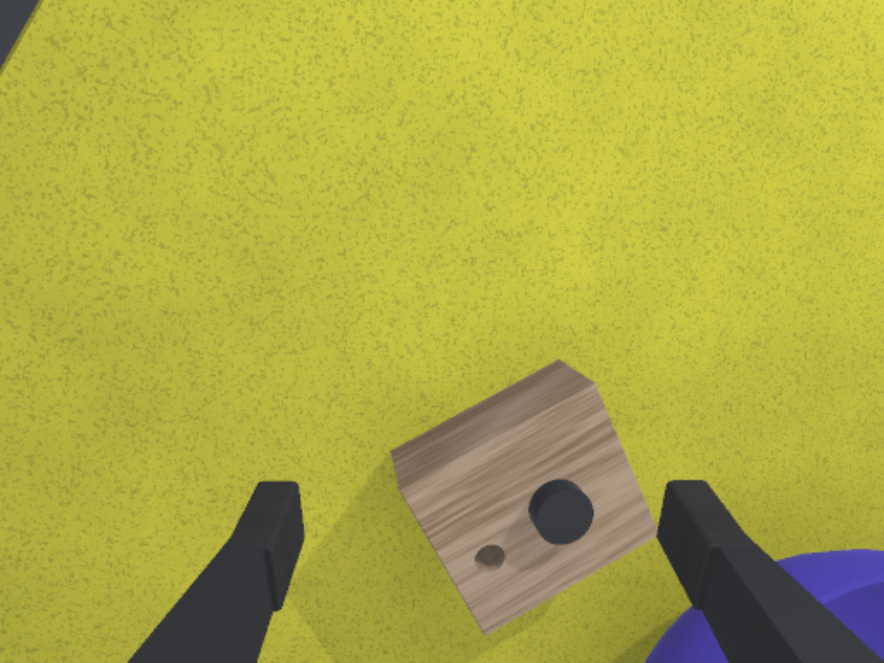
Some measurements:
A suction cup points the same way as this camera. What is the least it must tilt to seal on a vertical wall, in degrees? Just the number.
74
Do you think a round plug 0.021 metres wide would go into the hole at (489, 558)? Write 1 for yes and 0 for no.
0
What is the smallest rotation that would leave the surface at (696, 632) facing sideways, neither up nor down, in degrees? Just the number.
29
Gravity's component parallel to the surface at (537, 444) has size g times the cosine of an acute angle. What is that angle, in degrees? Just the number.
90
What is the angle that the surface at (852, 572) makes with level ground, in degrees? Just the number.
73
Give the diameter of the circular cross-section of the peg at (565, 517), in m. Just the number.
0.019
